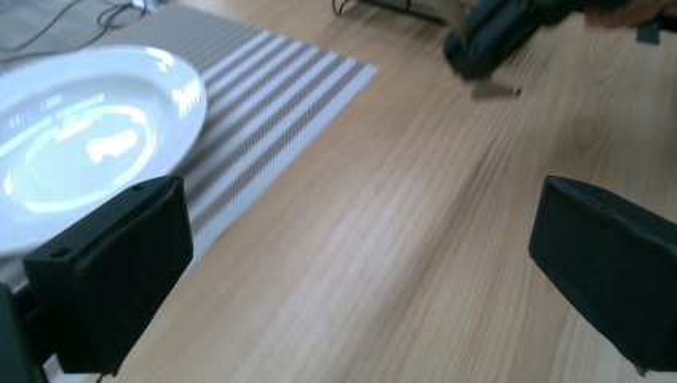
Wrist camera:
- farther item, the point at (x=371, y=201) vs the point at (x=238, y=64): The point at (x=238, y=64).
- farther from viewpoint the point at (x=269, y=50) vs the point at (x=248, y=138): The point at (x=269, y=50).
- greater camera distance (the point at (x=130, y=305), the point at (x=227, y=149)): The point at (x=227, y=149).
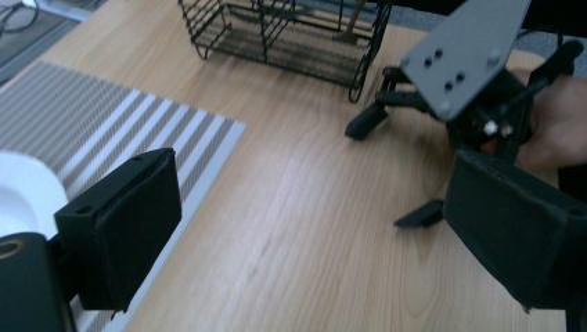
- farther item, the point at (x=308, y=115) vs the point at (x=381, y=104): The point at (x=308, y=115).
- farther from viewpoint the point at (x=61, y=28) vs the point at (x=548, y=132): The point at (x=61, y=28).
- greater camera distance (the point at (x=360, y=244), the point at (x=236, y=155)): The point at (x=236, y=155).
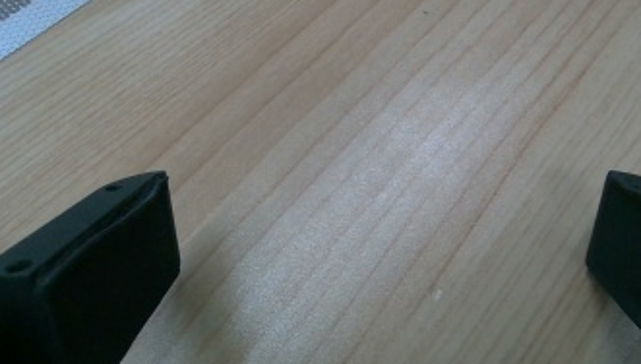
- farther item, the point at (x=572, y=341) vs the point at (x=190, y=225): The point at (x=190, y=225).
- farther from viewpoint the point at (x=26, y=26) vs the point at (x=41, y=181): The point at (x=26, y=26).
